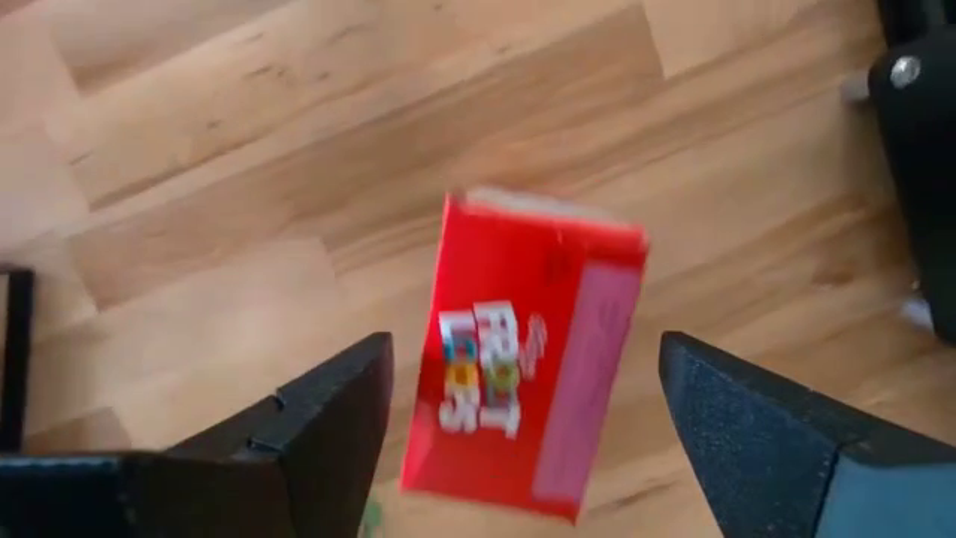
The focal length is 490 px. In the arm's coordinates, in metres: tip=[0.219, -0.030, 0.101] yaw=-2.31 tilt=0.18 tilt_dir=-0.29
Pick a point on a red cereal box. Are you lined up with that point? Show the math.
Red cereal box: at (539, 271)
Spot straight below the gripper: (533, 342)
Error right in the image ≈ 0.001 m
Error up in the image ≈ 0.017 m
Image right, in the arm's axes = (cos(yaw), sin(yaw)) = (cos(-2.31), sin(-2.31)) = (-0.674, -0.739)
Image up, in the arm's axes = (-sin(yaw), cos(yaw)) = (0.739, -0.674)
Move = error right * image right + error up * image up = 0.001 * (-0.674, -0.739) + 0.017 * (0.739, -0.674) = (0.012, -0.012) m
New position = tip + move = (0.219, -0.030) + (0.012, -0.012) = (0.231, -0.042) m
Length of the move = sqrt(0.012^2 + (-0.012)^2) = 0.017 m
Lined up (within 0.02 m)? 0.017 < 0.02, so yes
